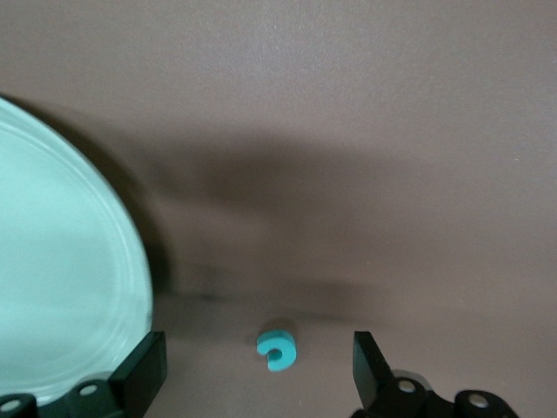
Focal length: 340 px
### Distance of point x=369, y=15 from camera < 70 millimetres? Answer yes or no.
no

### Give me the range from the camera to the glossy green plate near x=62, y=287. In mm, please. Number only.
185

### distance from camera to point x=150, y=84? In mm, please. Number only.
161

